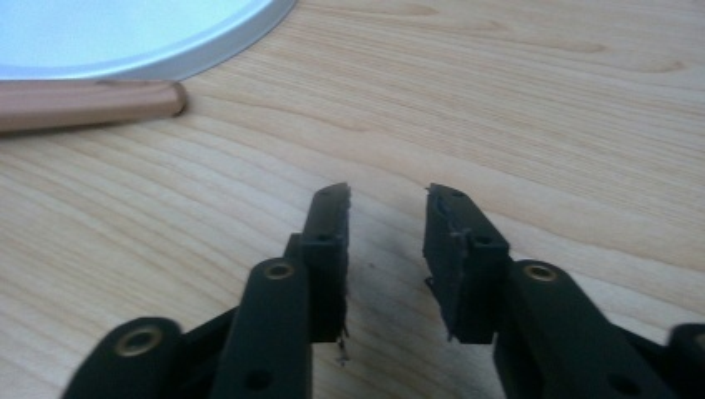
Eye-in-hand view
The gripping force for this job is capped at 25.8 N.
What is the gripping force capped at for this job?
25.8 N

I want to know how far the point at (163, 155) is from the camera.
0.143 m

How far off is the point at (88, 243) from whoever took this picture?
0.122 m

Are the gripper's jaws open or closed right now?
The gripper is open.

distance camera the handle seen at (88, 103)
0.139 m

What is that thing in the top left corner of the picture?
part of a pale, round-edged plate or lid

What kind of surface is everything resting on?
a light wood-grain surface

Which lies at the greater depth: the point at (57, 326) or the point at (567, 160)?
the point at (567, 160)

